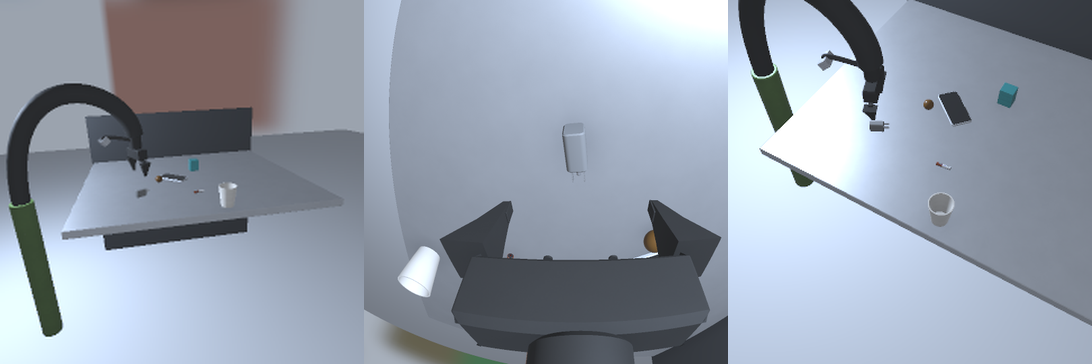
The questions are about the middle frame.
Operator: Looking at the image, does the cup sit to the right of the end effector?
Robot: nope
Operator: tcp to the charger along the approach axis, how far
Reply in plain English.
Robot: Looks like 2.7 inches.
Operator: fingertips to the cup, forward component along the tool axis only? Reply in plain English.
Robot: Still 2.1 inches.
